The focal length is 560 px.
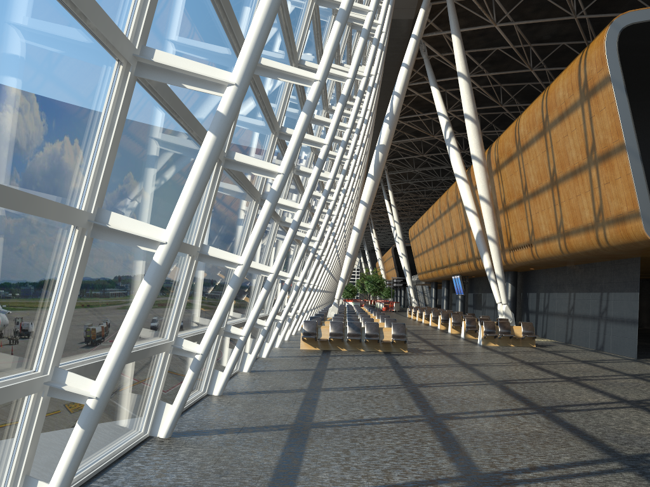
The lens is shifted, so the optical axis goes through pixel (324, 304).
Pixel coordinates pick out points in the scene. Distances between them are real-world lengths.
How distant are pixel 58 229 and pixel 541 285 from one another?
24228 millimetres

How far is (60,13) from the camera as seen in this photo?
292 cm

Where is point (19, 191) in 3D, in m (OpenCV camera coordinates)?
(-1.57, -0.58, 2.88)

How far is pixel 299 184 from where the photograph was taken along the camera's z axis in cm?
1324

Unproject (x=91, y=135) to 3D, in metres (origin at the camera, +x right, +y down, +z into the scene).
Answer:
(-1.49, -1.07, 3.56)

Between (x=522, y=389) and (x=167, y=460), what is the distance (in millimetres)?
7288

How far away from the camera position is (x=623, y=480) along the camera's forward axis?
534 cm

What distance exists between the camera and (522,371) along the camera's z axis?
13.2 m

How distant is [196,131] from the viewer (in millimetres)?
5221

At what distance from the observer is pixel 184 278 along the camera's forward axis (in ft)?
21.0

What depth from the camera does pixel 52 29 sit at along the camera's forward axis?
2.89 m

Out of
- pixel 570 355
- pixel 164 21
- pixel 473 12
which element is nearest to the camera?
pixel 164 21

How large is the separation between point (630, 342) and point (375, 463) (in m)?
14.3

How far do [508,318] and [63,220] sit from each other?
23326 millimetres

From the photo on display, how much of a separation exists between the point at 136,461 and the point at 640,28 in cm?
1458

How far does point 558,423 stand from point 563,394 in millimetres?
2565

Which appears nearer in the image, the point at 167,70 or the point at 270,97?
the point at 167,70

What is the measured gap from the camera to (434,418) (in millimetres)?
7832

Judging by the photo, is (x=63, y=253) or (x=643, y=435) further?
(x=643, y=435)

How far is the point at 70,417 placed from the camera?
4.44 meters

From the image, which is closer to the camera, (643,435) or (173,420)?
(173,420)

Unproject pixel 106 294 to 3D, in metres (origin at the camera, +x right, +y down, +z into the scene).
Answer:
(-1.74, -0.08, 4.47)

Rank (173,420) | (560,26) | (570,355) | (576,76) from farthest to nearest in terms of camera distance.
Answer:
(560,26)
(570,355)
(576,76)
(173,420)
